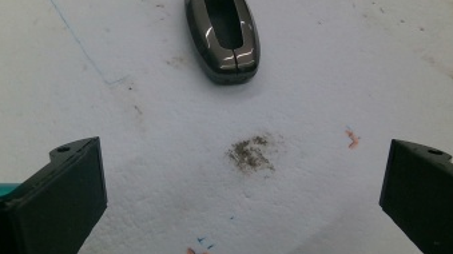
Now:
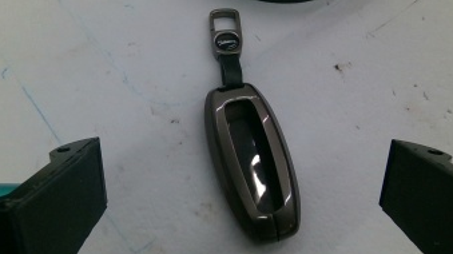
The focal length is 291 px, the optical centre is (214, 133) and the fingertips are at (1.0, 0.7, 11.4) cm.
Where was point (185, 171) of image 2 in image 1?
[163, 36]
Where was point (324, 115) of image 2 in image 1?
[290, 13]
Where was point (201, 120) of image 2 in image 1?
[182, 6]
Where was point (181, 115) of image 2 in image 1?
[165, 2]
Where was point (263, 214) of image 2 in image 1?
[226, 53]
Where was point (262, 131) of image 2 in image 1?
[232, 2]
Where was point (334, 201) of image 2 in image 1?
[293, 66]
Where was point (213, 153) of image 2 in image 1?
[190, 24]
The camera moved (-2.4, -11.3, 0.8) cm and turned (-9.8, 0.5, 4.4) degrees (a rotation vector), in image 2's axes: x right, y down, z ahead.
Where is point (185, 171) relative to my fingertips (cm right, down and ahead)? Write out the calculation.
In image 1: (163, 36)
Lens distortion: small
With the camera's turn undone = (163, 36) rotated by (9.8, -0.5, -4.4) degrees = (147, -19)
Shift in y = -19 - 171 = -190 px
Pixels from centre = -19 - 133 = -152 px
Depth = (focal length × move down - pixels from centre × move ahead) / shift = (291 × (-11.3) - (-152) × 0.8) / (-190) = (-3288.3 - (-121.6)) / (-190) = -3166.7 / (-190) = 16.7 cm
Right of the camera = (x - centre x) × depth / focal length = (185 - 214) × 16.7 / 291 = -1.7 cm
Down from the camera = (y - centre y) × depth / focal length = (171 - 133) × 16.7 / 291 = 2.2 cm
Offset = (right, down, depth) - fingertips = (-1.7, 2.2, 16.7) - (1.0, 0.7, 11.4) = (-2.7, 1.5, 5.3) cm
Would closing now pinch that exact spot? no
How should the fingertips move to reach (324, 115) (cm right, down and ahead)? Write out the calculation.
In image 1: (290, 13)
Lens distortion: small
With the camera's turn undone = (290, 13) rotated by (9.8, -0.5, -4.4) degrees = (282, -56)
Shift in y = -56 - 115 = -171 px
Pixels from centre = -56 - 133 = -189 px
Depth = (focal length × move down - pixels from centre × move ahead) / shift = (291 × (-11.3) - (-189) × 0.8) / (-171) = (-3288.3 - (-151.2)) / (-171) = -3137.1 / (-171) = 18.3 cm
Right of the camera = (x - centre x) × depth / focal length = (324 - 214) × 18.3 / 291 = 6.9 cm
Down from the camera = (y - centre y) × depth / focal length = (115 - 133) × 18.3 / 291 = -1.1 cm
Offset = (right, down, depth) - fingertips = (6.9, -1.1, 18.3) - (1.0, 0.7, 11.4) = (5.9, -1.8, 6.9) cm
Would closing now pinch that exact spot? no
